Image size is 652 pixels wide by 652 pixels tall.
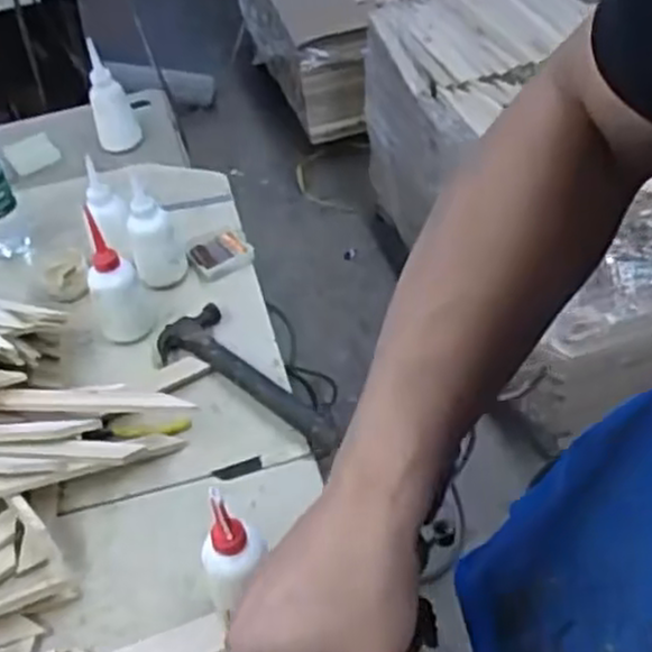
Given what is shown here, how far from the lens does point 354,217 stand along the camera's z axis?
2.228 m

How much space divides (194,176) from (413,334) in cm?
86.5

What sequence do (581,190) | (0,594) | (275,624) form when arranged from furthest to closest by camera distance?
1. (0,594)
2. (581,190)
3. (275,624)

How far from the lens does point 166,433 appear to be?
869 mm

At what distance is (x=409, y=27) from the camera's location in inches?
69.30

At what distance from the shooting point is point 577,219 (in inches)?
16.18

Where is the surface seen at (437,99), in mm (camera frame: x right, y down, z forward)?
(207, -421, 1583)

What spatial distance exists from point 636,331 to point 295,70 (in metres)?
1.224

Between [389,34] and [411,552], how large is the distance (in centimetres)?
155.3

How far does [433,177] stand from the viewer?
5.651 ft

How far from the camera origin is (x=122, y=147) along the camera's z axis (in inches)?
50.48

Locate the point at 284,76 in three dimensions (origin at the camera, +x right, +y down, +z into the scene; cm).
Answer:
(-11.4, -67.9, 232.5)

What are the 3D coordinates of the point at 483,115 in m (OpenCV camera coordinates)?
(0.289, -0.386, 1.560)

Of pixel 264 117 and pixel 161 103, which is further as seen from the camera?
pixel 264 117

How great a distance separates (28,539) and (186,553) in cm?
15.5

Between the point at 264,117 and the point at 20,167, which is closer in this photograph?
the point at 20,167

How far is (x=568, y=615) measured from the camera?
0.355 m

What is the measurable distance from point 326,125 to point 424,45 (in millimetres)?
602

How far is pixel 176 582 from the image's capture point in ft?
2.459

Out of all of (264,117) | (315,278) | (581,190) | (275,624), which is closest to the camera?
(275,624)

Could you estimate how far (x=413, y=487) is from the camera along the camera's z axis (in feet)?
1.178

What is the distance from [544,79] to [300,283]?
5.416 ft

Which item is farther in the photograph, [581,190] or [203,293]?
[203,293]
